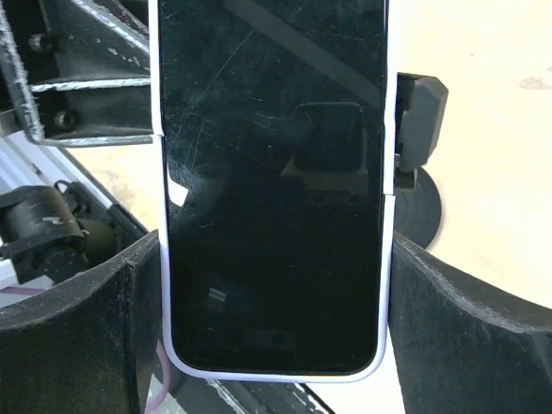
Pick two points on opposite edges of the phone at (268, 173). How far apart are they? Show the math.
Physical span ≈ 7.0 cm
Opposite edges: (161, 173), (392, 173)
Span in pixels = 392 - 161 = 231 px
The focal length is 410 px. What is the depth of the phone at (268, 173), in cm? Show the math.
Depth = focal length · physical span / span in pixels = 410 · 7.0 / 231 = 12.4 cm
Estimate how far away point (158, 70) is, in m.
0.119
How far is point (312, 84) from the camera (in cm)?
11.7
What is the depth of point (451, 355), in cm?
8.5
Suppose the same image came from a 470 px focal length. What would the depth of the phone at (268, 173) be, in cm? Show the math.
Depth = focal length · physical span / span in pixels = 470 · 7.0 / 231 = 14.2 cm
